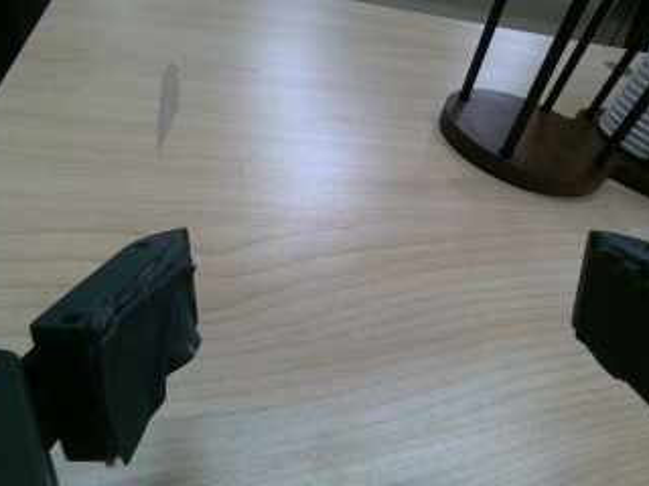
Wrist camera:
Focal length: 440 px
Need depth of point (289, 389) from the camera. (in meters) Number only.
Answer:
0.128
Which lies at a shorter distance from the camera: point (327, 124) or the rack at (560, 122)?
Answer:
point (327, 124)
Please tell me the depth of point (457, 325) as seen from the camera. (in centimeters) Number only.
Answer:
15.8
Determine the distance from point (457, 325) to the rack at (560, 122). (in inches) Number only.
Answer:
8.1
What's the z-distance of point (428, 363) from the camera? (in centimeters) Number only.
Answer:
14.3
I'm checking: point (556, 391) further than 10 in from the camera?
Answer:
Nope
